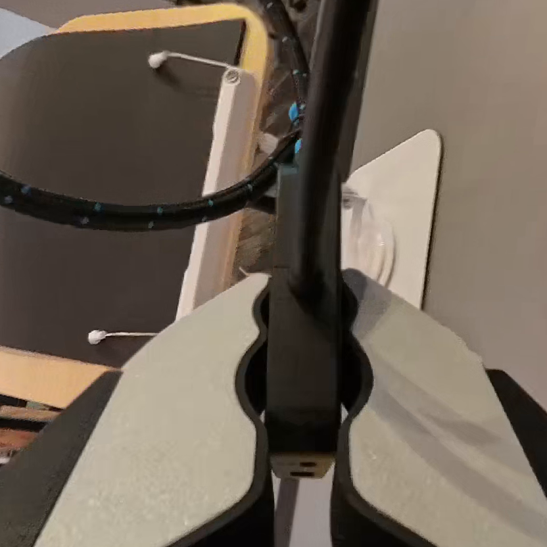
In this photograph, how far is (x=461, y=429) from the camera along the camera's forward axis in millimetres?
78

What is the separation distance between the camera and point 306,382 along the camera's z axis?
93mm

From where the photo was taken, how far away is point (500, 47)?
0.406 meters

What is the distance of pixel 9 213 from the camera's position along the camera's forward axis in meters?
0.510

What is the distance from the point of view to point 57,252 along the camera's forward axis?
18.28 inches

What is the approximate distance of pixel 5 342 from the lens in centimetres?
46.3
